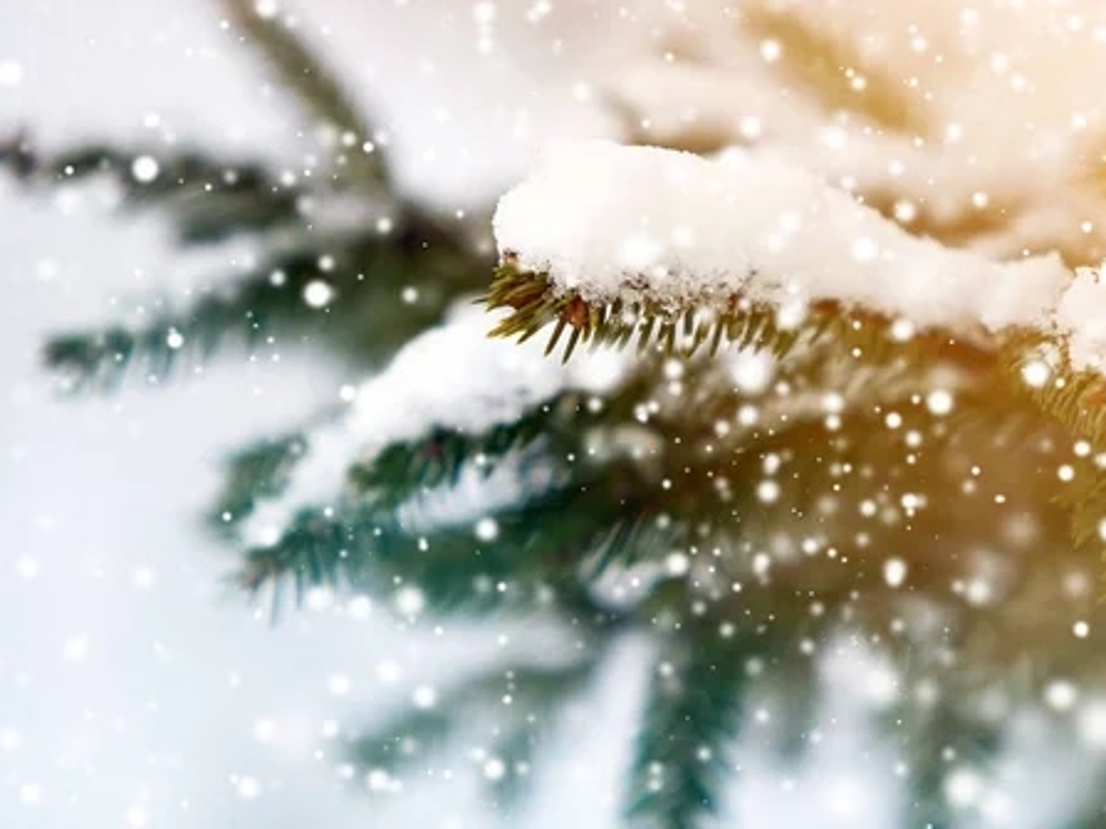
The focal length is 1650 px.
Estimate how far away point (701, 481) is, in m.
0.38
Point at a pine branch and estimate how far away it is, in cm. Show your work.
Position in the image: (283, 310)
Opposite edges: (50, 365), (481, 261)
Apparent size = √((481 − 50)² + (365 − 261)²) = 443 px
Physical size ≈ 11.0 cm
Depth = focal length × physical size ÷ apparent size = 1650 × 11.0 ÷ 443 = 41.0 cm
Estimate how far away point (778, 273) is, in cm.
27.8
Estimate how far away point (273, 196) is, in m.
0.40
